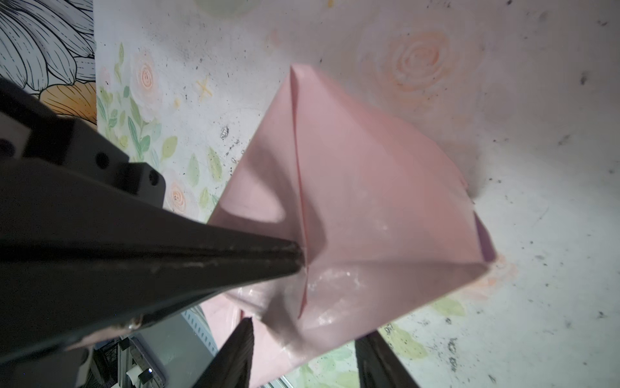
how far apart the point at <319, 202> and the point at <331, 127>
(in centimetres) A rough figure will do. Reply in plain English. Estimated: 2 cm.
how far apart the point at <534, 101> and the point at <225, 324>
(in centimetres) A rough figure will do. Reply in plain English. Estimated: 22 cm.
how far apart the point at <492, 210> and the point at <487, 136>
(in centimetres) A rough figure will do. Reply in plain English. Estimated: 5 cm.
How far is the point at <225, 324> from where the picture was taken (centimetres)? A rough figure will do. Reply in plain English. It's about 12 cm away.
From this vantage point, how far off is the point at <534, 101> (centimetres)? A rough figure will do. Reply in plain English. I'd estimate 13 cm.
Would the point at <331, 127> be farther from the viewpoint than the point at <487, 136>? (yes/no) No
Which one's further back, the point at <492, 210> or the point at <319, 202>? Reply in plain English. It would be the point at <492, 210>.
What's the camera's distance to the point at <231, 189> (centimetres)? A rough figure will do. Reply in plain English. Estimated at 10 cm.
